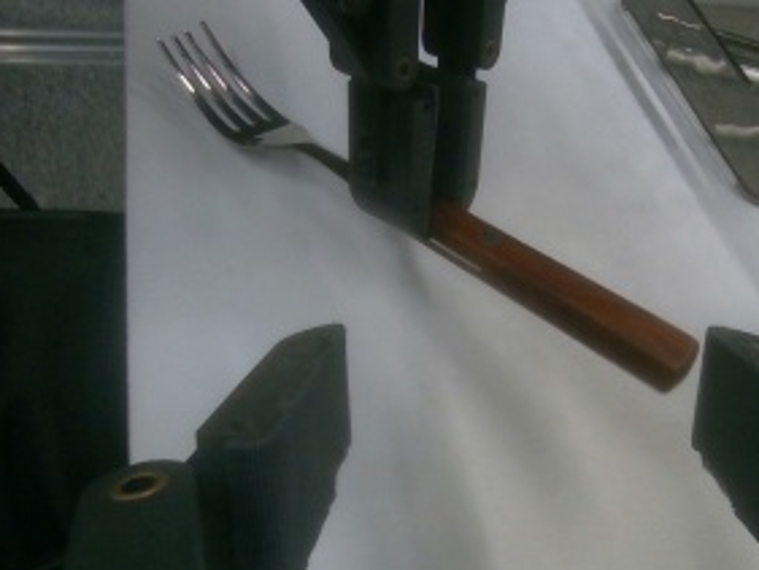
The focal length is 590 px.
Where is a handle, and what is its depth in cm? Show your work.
Pixel: (606, 322)
Edges: (433, 224), (687, 369)
Span in pixels = √((687 - 433)² + (369 - 224)²) = 292 px
True span ≈ 7.6 cm
Distance = focal length × true span / span in pixels = 590 × 7.6 / 292 = 15.4 cm
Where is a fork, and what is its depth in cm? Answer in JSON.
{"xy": [244, 117], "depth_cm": 21.1}
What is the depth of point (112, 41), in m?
1.058
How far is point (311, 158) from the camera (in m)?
0.209
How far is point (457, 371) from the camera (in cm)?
18.0
